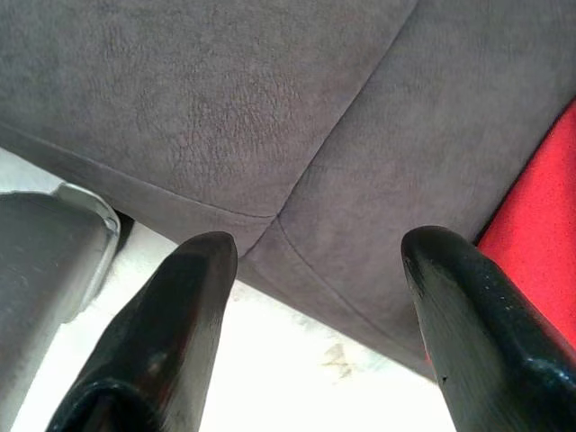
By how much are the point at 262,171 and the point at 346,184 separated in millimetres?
60

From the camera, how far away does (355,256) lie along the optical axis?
27.4 centimetres

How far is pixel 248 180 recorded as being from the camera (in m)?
0.243

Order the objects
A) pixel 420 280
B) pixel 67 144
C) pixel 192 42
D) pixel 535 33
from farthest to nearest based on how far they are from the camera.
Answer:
pixel 535 33
pixel 67 144
pixel 192 42
pixel 420 280

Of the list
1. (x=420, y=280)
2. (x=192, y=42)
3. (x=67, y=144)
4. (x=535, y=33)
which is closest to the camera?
(x=420, y=280)

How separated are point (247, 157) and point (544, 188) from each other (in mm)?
203

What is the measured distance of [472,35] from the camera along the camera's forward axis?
0.821ft

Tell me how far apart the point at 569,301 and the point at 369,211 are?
0.132 metres

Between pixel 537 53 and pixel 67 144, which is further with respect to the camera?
pixel 537 53

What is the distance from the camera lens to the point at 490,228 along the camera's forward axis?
0.854 ft

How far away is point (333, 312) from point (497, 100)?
0.687 feet

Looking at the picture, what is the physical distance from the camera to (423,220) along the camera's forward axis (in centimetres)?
26.4

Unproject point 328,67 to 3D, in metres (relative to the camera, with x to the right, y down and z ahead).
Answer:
(0.026, -0.089, 0.229)

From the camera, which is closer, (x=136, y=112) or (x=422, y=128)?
(x=136, y=112)

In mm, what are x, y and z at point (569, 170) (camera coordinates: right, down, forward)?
(190, -25, 243)

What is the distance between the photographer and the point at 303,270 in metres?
0.288

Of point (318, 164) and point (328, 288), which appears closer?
point (318, 164)

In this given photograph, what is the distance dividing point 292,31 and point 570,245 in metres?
0.217

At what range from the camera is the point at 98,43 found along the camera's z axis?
0.622 feet

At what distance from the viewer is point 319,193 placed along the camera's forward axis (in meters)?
0.257

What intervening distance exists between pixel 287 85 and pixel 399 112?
8.1cm

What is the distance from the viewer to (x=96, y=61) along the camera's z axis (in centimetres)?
19.3

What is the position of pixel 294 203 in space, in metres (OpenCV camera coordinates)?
(0.005, -0.003, 0.259)
